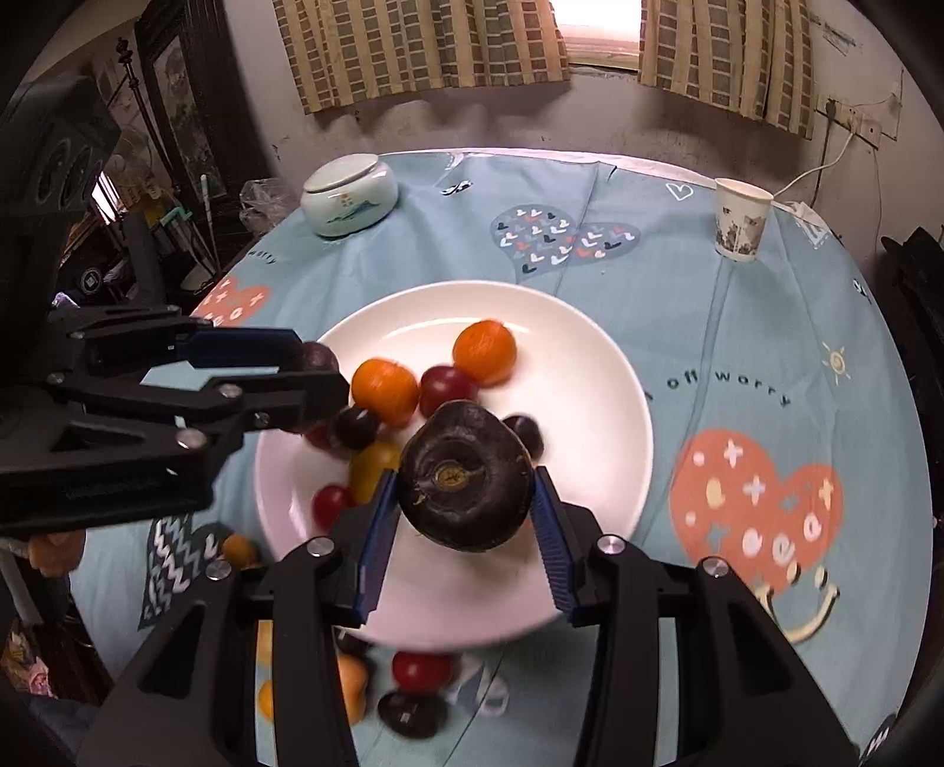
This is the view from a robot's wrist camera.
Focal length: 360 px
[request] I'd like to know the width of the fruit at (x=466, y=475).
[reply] 44mm
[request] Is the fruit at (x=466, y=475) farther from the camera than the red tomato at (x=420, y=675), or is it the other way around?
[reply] The red tomato
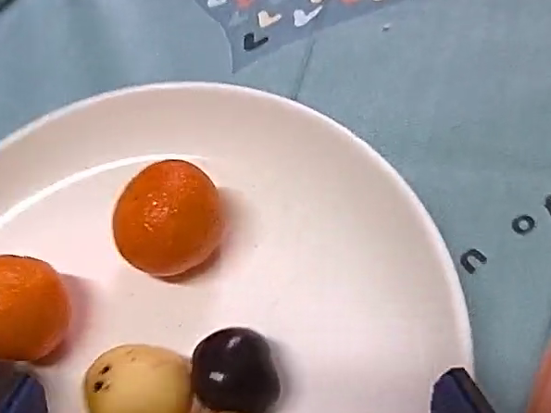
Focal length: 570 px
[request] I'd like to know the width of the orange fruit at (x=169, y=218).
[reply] 41mm
